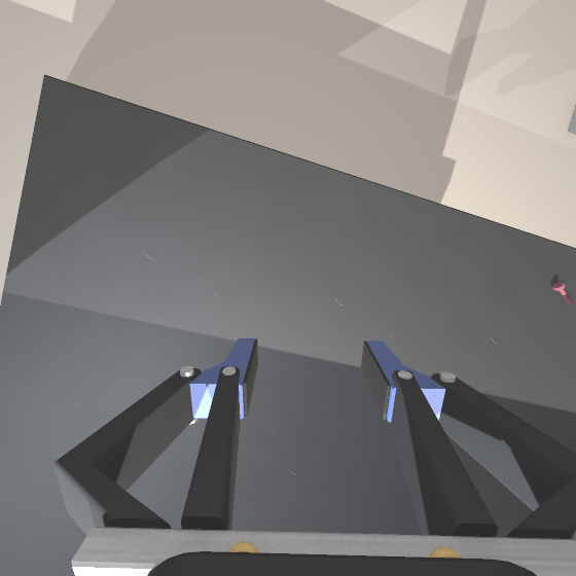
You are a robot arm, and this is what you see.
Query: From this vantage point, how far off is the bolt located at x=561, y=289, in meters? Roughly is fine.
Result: Around 0.36 m.
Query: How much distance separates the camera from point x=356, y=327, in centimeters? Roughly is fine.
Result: Around 33 cm.
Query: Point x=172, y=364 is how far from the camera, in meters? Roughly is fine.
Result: Around 0.31 m.
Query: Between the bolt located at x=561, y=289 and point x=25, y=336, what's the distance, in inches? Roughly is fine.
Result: Around 25 in.
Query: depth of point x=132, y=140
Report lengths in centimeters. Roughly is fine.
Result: Around 28 cm.
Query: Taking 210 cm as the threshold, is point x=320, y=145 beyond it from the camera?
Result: No.
